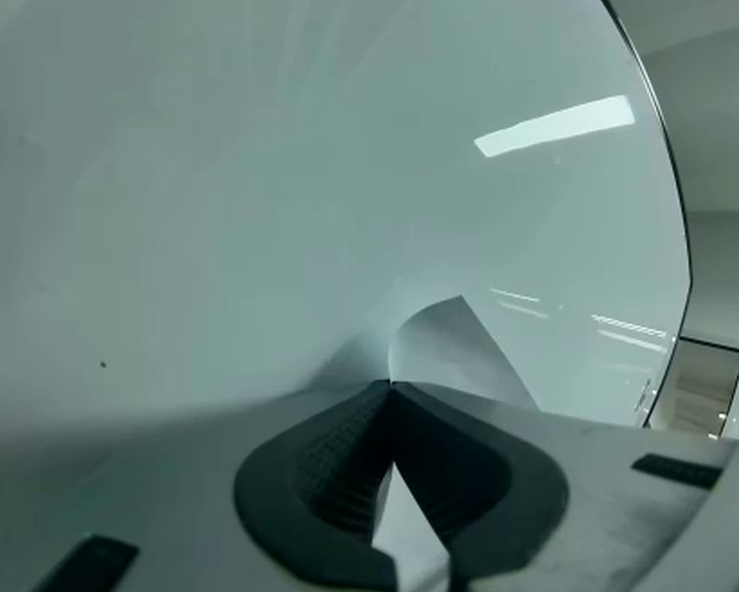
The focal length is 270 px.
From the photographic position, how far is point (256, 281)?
0.087 metres

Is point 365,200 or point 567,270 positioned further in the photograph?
point 567,270

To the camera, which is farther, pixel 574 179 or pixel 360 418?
pixel 574 179

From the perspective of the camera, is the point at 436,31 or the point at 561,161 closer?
the point at 436,31

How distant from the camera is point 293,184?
3.31 inches

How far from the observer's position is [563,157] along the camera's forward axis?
0.129 meters

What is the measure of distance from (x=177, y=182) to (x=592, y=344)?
0.280 m

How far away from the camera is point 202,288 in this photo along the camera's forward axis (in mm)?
82

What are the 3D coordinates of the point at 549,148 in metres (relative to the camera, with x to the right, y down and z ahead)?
(0.104, -0.083, 0.123)

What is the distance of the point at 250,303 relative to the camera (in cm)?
8.8

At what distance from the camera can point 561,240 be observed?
0.462 ft

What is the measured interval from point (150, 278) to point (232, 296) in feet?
0.091

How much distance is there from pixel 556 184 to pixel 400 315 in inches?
4.83

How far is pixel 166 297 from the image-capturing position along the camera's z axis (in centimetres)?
7.8

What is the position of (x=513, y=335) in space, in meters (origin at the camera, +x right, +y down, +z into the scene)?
(0.078, 0.024, 0.139)

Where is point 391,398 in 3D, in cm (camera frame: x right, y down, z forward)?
(0.8, 4.1, 10.7)

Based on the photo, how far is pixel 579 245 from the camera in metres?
0.150

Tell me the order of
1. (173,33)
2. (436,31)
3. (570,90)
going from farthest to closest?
(570,90) → (436,31) → (173,33)

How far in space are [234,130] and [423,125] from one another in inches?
2.81

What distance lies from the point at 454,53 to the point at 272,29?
0.264 ft

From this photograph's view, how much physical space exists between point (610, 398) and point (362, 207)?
1.122ft

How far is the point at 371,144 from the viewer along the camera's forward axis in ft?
0.293

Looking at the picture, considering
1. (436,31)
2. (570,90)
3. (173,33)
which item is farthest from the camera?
(570,90)
